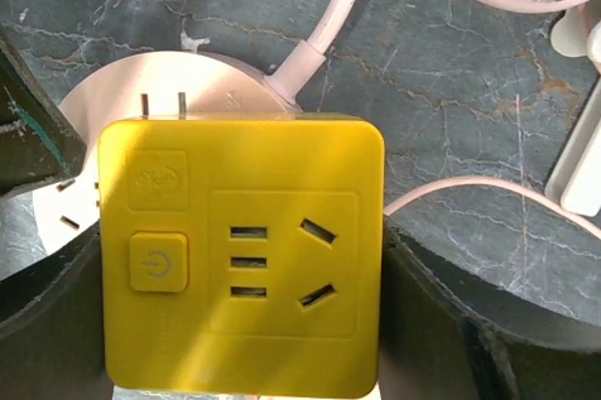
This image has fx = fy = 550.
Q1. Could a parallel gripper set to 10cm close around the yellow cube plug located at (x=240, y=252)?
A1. Yes.

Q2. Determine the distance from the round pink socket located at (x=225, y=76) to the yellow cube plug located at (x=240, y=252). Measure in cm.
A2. 7.7cm.

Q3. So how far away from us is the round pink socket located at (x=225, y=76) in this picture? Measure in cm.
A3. 17.4cm.

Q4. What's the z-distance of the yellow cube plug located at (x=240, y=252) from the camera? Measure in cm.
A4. 11.2cm.

